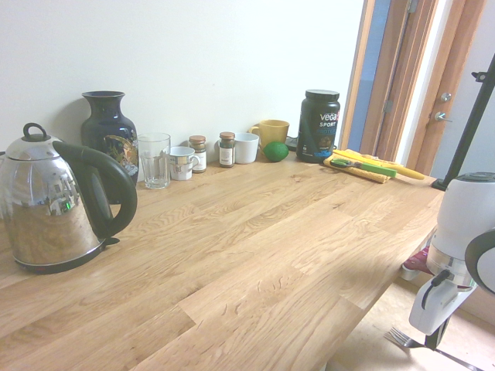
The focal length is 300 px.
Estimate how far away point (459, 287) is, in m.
0.498
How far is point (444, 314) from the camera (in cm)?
49.2
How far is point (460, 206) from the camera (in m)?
0.456
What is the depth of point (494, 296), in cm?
37.9
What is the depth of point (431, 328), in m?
0.471
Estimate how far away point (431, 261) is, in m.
0.515
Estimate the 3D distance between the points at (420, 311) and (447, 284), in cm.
6.4
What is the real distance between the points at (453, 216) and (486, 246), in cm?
9.9
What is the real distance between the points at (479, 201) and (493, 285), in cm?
12.8
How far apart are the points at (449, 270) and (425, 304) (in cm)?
7.1
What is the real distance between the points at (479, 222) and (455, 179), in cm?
7.2
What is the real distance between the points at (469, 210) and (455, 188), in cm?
3.8
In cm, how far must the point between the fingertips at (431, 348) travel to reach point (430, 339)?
2.9
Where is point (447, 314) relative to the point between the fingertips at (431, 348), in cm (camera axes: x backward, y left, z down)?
7.6, 2.1, -9.6
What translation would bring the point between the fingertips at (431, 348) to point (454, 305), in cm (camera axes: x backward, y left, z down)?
6.4, 0.1, -10.7
